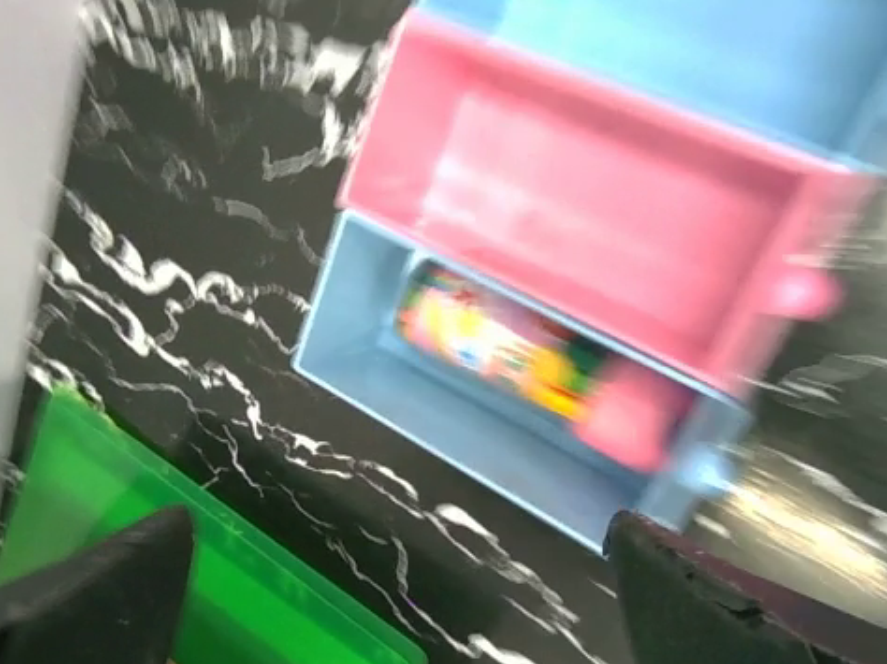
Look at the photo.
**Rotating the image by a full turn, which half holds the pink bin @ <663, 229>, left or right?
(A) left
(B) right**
(B)

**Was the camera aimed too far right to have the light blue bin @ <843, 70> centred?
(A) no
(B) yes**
(A)

